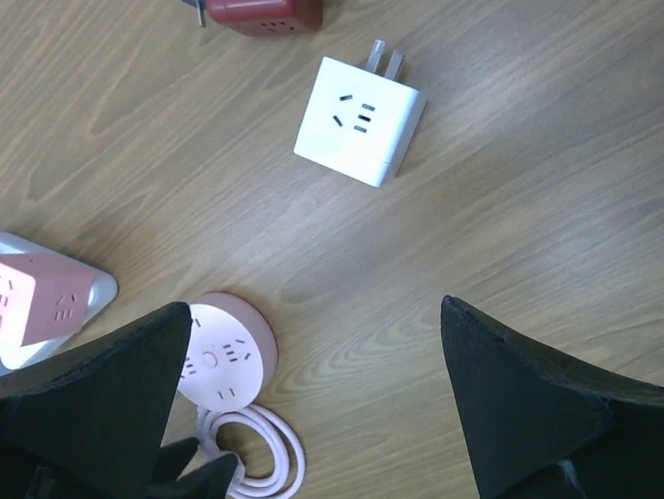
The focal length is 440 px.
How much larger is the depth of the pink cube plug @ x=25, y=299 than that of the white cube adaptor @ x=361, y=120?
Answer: The pink cube plug @ x=25, y=299 is 7.5 cm farther back.
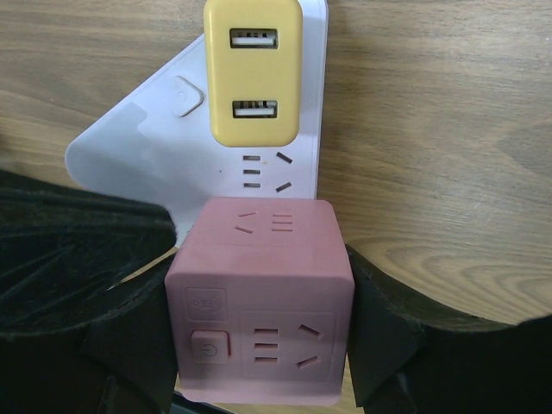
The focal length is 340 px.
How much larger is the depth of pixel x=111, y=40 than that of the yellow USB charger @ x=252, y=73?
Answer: Pixel x=111, y=40 is 9.2 cm farther back.
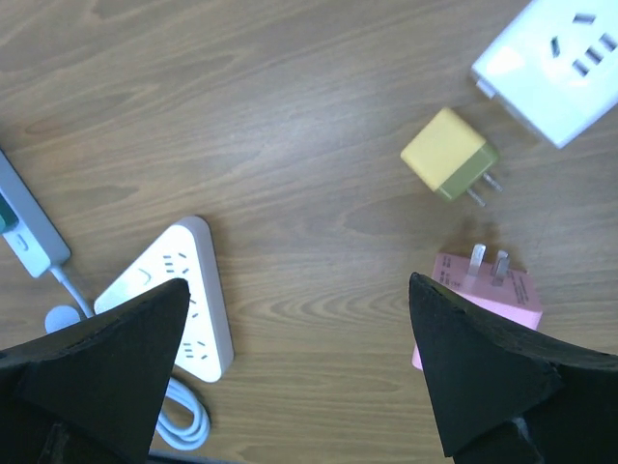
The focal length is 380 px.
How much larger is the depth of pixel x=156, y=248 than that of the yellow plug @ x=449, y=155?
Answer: Pixel x=156, y=248 is 9.3 cm farther back.
